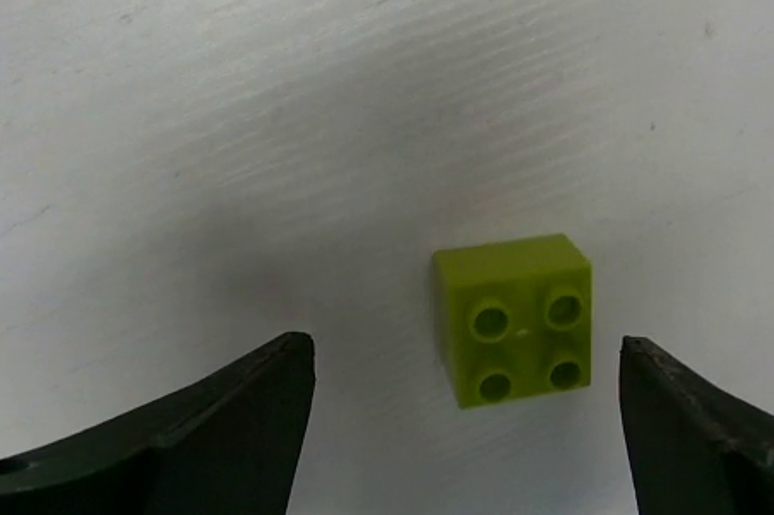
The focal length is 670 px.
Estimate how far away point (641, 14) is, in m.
0.144
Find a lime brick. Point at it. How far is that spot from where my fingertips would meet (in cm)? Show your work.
Where the fingertips would meet: at (463, 350), depth ≈ 14.9 cm
Lime brick: at (512, 301), depth ≈ 14.4 cm
Forward = object depth - fingertip depth = 14.4 - 14.9 = -0.5 cm
Right of the fingertips ≈ 1.1 cm
Down from the fingertips ≈ -1.1 cm
Total distance = √(forward² + right² + down²) = √((-0.5)² + 1.1² + (-1.1)²) = 1.6 cm
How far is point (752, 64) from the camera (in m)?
0.154
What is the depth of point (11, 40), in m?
0.120
